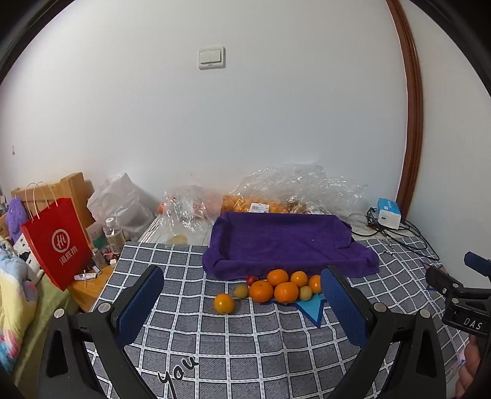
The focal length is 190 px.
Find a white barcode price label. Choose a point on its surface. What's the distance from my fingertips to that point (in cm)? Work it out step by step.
Where the fingertips would meet: pixel (242, 262), depth ≈ 13.1 cm
White barcode price label: pixel (260, 208), depth ≈ 56.1 cm
Forward = object depth - fingertip depth = 56.1 - 13.1 = 43.0 cm
Right of the fingertips ≈ 5.2 cm
Down from the fingertips ≈ -4.9 cm
Total distance = √(forward² + right² + down²) = √(43.0² + 5.2² + (-4.9)²) = 43.6 cm
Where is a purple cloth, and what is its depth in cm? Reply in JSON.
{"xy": [249, 244], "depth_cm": 44.4}
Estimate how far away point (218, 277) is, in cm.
34.0
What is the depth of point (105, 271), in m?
0.537
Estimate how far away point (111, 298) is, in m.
0.267
